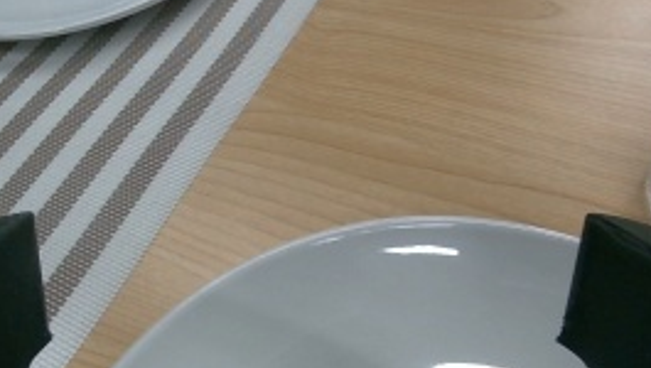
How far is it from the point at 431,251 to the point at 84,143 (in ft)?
0.469

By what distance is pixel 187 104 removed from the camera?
0.218 metres

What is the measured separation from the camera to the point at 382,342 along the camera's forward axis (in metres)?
0.148

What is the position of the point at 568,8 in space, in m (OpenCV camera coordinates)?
(0.102, -0.074, 0.241)

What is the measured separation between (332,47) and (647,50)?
0.399ft

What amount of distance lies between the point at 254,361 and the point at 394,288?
4.3cm

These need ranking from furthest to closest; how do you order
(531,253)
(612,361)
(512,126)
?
(512,126) → (531,253) → (612,361)

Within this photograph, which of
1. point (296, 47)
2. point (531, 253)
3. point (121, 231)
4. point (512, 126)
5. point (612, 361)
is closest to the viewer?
point (612, 361)

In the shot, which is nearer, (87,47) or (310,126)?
(310,126)

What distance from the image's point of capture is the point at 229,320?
0.141m

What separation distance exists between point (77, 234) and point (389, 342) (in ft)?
0.376

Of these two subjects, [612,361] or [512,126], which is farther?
[512,126]

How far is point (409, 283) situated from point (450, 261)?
0.042 ft

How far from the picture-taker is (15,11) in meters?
0.255

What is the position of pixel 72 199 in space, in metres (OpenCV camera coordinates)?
(-0.095, 0.006, 0.191)

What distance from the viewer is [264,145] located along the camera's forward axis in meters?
0.203

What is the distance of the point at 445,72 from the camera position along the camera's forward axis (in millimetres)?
222

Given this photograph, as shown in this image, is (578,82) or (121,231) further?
(578,82)

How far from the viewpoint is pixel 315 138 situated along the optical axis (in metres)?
0.205

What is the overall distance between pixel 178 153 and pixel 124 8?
3.05 inches

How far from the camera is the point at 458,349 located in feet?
0.484

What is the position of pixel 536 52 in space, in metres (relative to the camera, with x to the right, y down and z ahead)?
(0.084, -0.053, 0.227)

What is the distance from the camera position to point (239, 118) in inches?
8.35
